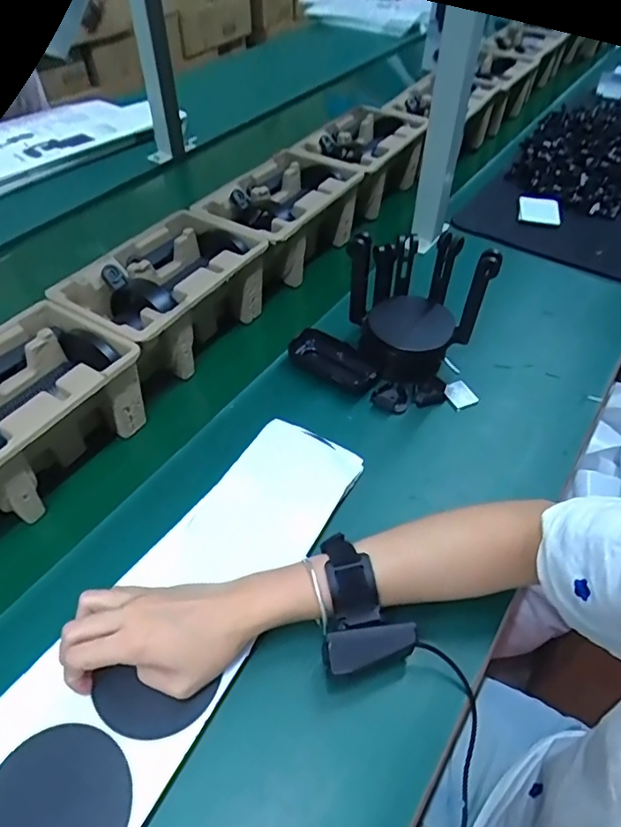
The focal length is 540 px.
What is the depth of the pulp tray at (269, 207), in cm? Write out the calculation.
Opposite edges: (363, 175), (264, 275)
Physical size ≈ 20.3 cm
Size in pixels = √((363 − 264)² + (275 − 175)²) = 141 px
Depth = focal length × physical size ÷ size in pixels = 540 × 20.3 ÷ 141 = 77.7 cm
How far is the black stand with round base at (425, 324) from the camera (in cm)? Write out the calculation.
Opposite edges: (351, 269), (500, 269)
Physical size ≈ 16.8 cm
Size in pixels = 500 − 351 = 149 px
Depth = focal length × physical size ÷ size in pixels = 540 × 16.8 ÷ 149 = 60.9 cm
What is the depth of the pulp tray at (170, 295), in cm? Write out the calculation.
Opposite edges: (138, 363), (267, 247)
Physical size ≈ 20.9 cm
Size in pixels = √((267 − 138)² + (363 − 247)²) = 173 px
Depth = focal length × physical size ÷ size in pixels = 540 × 20.9 ÷ 173 = 65.2 cm
